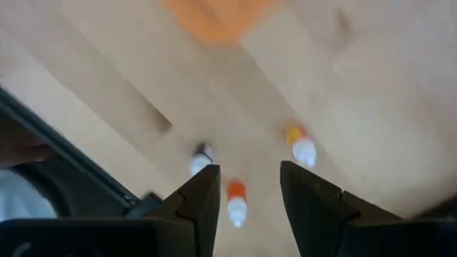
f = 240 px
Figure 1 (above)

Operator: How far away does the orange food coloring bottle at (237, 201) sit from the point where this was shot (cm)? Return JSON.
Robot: {"value_cm": 22.6}
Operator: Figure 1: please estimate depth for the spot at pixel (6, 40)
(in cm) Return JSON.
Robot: {"value_cm": 19.1}
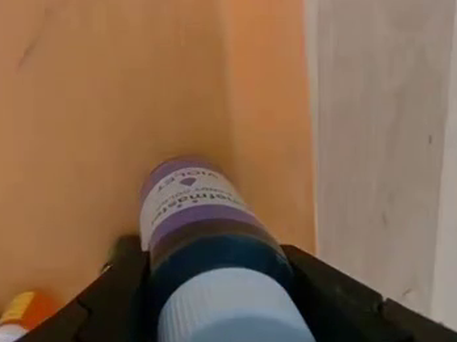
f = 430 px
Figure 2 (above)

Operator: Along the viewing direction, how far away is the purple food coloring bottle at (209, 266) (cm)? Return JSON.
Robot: {"value_cm": 8.1}
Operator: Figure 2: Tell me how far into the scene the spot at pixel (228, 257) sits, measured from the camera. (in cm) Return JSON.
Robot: {"value_cm": 8.3}
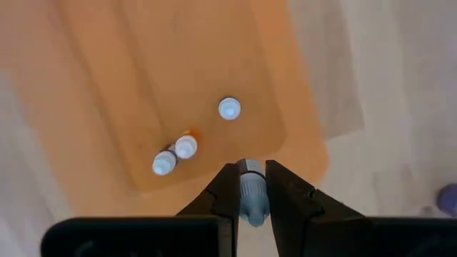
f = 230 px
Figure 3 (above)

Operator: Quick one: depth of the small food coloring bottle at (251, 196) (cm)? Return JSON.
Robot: {"value_cm": 9.0}
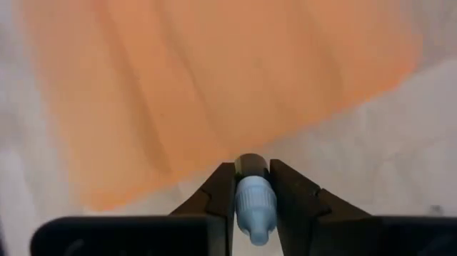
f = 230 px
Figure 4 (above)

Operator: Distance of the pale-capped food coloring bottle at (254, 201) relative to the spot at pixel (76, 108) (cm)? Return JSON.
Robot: {"value_cm": 20.5}
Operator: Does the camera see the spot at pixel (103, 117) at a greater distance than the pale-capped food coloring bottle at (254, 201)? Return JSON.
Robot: {"value": true}
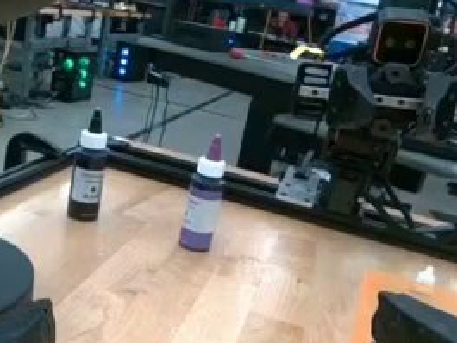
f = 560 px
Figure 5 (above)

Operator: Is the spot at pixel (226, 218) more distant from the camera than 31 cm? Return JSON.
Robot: {"value": true}
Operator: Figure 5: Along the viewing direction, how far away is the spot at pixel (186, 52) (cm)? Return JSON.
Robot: {"value_cm": 128.3}
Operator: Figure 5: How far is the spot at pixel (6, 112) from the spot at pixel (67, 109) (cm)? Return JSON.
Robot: {"value_cm": 47.4}
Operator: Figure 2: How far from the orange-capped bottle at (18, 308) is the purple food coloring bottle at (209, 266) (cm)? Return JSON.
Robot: {"value_cm": 10.8}
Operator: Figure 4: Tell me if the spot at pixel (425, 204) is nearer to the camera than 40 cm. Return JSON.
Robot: {"value": true}
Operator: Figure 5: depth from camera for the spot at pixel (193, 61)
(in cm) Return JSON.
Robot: {"value_cm": 126.8}
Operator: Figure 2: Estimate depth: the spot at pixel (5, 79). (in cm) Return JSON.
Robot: {"value_cm": 14.2}
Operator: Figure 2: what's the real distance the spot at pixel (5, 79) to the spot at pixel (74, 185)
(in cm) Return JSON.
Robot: {"value_cm": 4.5}
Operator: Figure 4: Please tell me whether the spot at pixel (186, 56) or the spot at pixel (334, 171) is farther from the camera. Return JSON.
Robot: {"value": "spot at pixel (186, 56)"}
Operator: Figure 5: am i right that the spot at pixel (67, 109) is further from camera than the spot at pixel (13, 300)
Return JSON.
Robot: {"value": true}
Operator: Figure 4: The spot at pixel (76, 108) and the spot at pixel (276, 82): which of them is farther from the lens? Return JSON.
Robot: {"value": "spot at pixel (76, 108)"}
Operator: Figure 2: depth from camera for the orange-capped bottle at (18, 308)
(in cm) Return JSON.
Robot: {"value_cm": 15.0}
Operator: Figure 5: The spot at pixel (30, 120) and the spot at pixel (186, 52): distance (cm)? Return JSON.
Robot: {"value_cm": 243.7}
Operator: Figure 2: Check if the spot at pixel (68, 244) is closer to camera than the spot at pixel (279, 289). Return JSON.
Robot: {"value": false}
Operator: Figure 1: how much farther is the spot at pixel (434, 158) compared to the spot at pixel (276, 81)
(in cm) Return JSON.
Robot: {"value_cm": 3.1}
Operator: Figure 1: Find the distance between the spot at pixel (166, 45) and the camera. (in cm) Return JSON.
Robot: {"value_cm": 19.2}
